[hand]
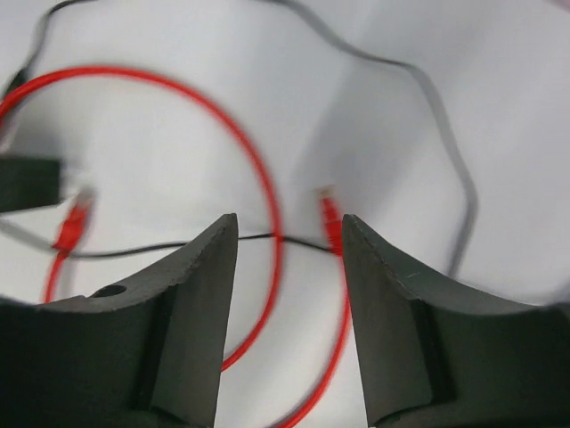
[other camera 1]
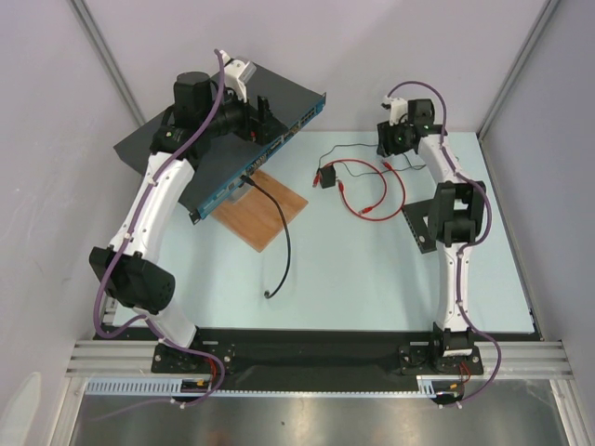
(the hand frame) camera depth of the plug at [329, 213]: 20.1 centimetres
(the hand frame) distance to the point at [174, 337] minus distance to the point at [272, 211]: -12.8 centimetres
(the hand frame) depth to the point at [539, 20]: 18.5 centimetres
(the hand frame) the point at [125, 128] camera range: 20.9 centimetres
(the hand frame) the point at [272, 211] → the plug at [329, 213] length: 3.4 centimetres
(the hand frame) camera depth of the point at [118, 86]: 20.8 centimetres
